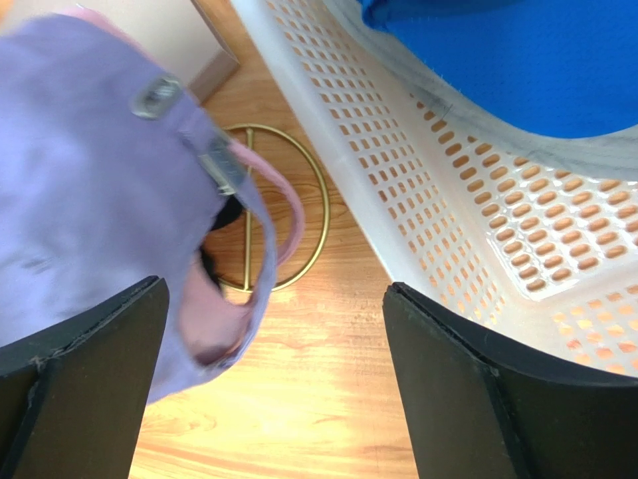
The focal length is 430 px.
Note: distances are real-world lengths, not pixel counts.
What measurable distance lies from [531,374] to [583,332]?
0.223m

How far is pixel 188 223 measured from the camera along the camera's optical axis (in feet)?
0.538

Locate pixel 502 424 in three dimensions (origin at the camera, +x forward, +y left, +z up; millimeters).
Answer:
(73, -30, -30)

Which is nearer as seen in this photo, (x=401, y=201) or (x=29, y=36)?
(x=29, y=36)

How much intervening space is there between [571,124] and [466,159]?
81 mm

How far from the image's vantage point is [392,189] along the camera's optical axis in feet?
0.827

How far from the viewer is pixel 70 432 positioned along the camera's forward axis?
0.259ft

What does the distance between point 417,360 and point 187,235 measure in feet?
0.321

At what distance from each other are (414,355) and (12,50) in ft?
0.555

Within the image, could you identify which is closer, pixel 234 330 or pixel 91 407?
pixel 91 407

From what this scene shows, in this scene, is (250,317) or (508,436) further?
(250,317)

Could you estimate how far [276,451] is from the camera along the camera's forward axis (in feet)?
1.283

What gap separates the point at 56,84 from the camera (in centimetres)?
14.0

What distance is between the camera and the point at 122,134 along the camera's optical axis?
0.148 metres

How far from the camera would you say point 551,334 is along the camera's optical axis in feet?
0.887

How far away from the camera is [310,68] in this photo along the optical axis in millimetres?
244

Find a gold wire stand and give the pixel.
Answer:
(274, 212)

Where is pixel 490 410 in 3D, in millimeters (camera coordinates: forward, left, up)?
(77, -29, -30)
